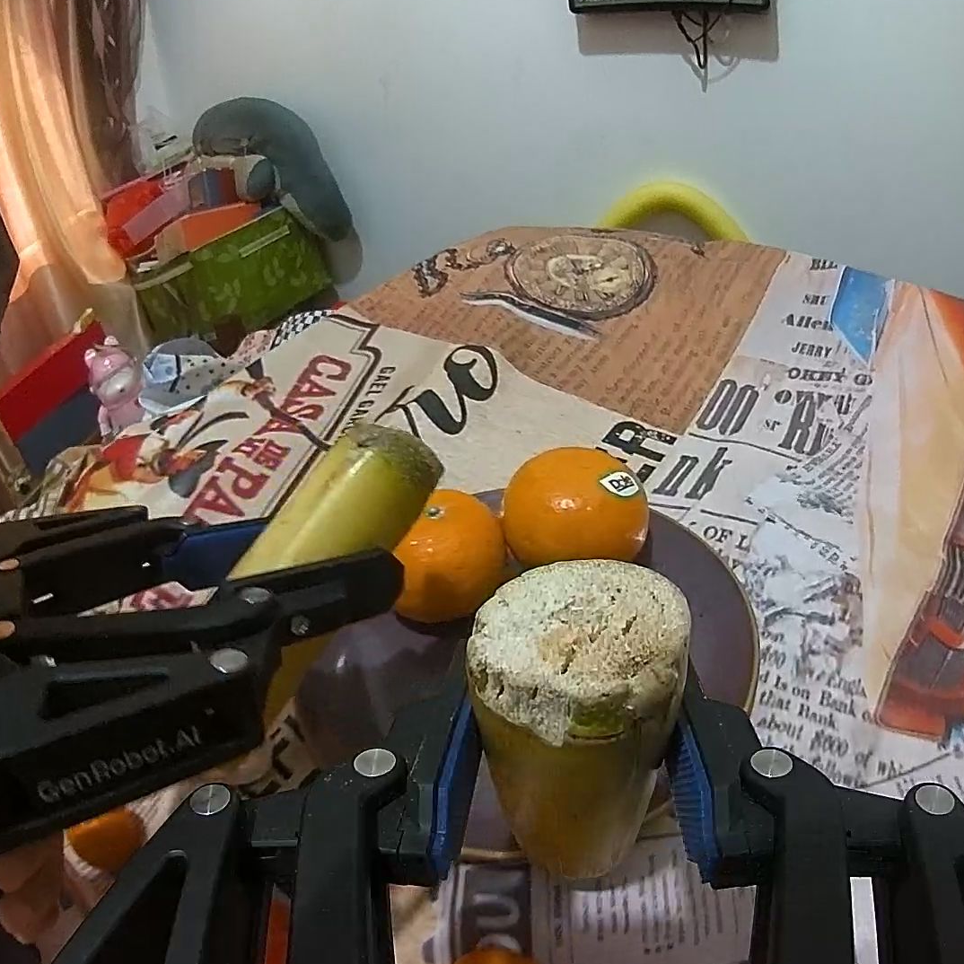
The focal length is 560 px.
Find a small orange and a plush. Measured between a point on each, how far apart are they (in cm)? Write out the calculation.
Small orange: at (570, 506), depth ≈ 23.2 cm
Plush: at (246, 125), depth ≈ 98.2 cm
Gap across the image ≈ 131.9 cm
Depth gap = 98.2 − 23.2 = 75.0 cm
Distance = √(gap across the image² + depth gap²) = √(131.9² + 75.0²) = 151.7 cm
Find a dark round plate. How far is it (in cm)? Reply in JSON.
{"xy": [381, 664], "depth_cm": 22.6}
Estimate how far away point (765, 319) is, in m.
0.410
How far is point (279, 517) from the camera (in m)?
0.140
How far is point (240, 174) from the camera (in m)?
1.054
